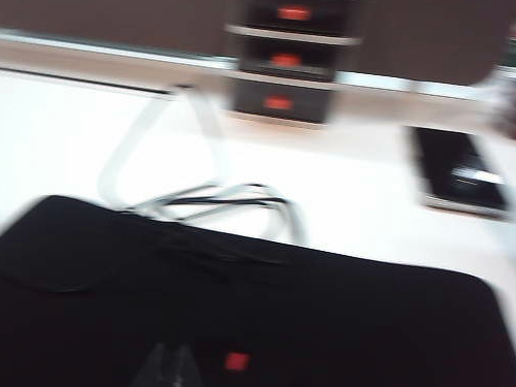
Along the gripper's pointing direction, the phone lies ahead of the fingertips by 12 inches.
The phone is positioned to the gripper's right.
